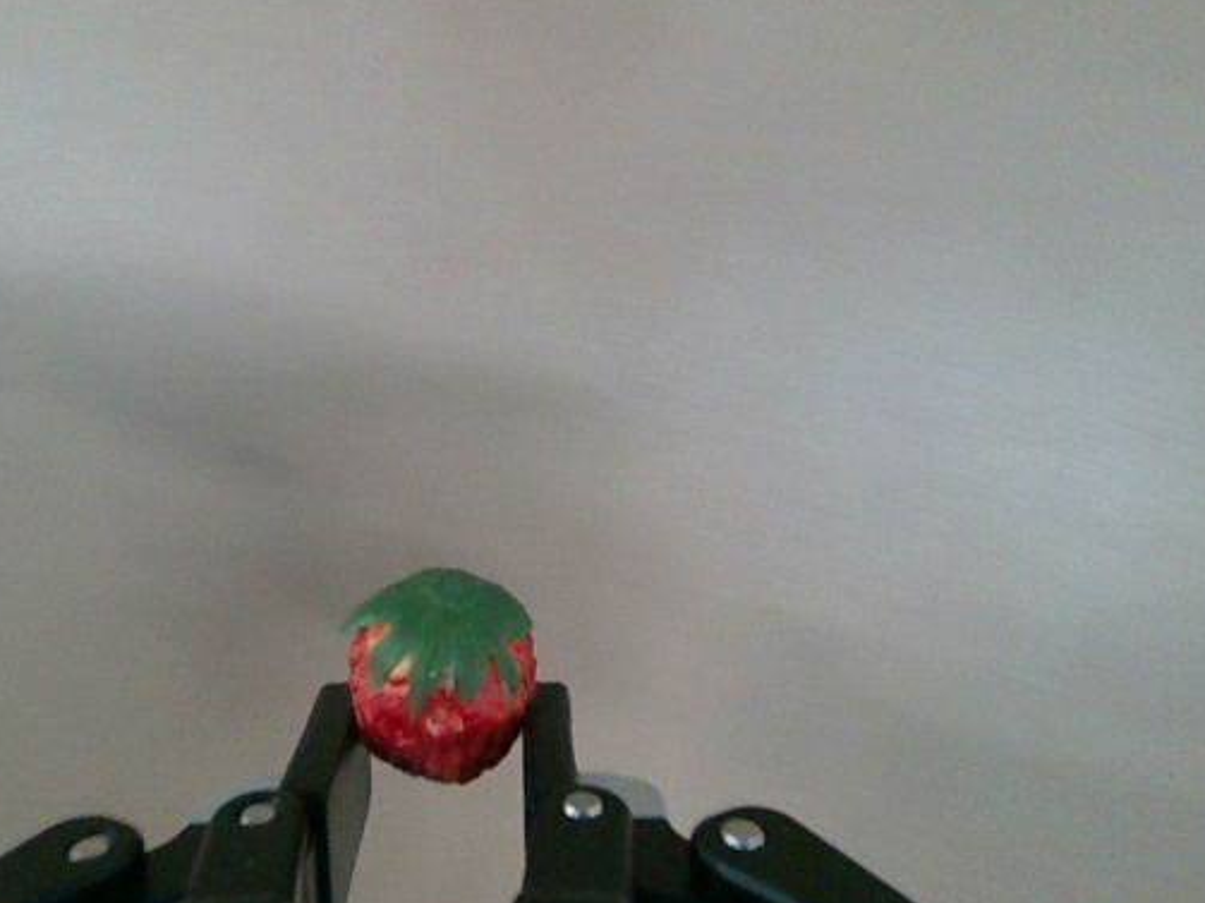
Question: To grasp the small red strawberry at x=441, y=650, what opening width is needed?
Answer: I'd estimate 2.8 cm.

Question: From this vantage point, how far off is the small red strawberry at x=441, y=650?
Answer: 13.5 cm or so.

